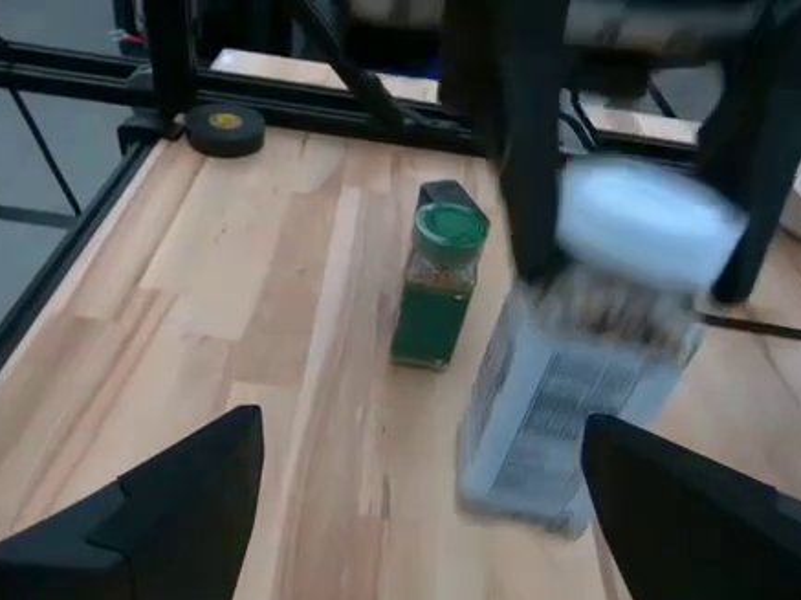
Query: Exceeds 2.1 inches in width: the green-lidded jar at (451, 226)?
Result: no
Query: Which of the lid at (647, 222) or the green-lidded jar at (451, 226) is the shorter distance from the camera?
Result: the lid
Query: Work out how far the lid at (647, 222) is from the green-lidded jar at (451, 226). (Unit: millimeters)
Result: about 218 millimeters
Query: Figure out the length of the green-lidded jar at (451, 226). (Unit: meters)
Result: about 0.129 meters
